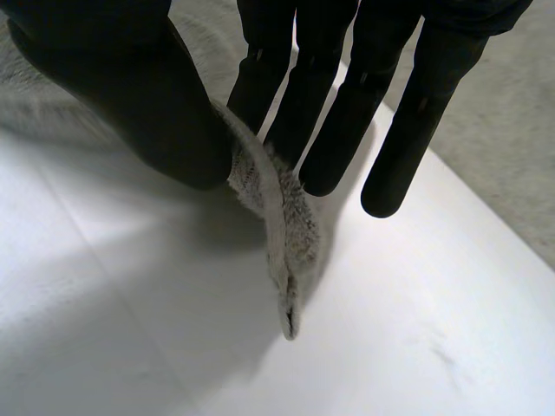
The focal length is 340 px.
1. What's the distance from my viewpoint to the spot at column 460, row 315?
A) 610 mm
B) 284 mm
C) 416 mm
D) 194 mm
B
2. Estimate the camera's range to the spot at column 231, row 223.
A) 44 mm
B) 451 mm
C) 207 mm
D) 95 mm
C
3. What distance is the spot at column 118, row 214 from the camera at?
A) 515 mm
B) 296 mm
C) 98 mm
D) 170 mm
D
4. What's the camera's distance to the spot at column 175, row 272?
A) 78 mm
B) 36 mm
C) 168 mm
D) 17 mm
C
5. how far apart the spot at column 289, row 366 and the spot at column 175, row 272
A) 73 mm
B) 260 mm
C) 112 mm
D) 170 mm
A
